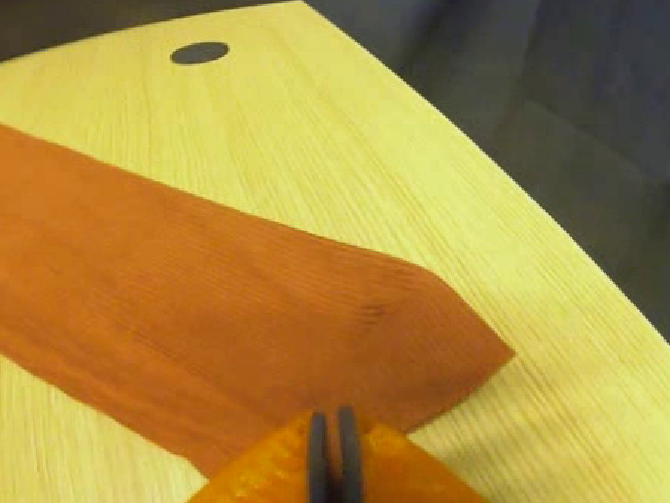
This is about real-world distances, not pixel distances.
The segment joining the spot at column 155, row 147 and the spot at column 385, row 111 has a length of 14.5 centimetres.
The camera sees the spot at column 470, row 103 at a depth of 66.1 centimetres.
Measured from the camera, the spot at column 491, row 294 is 18.2 centimetres away.
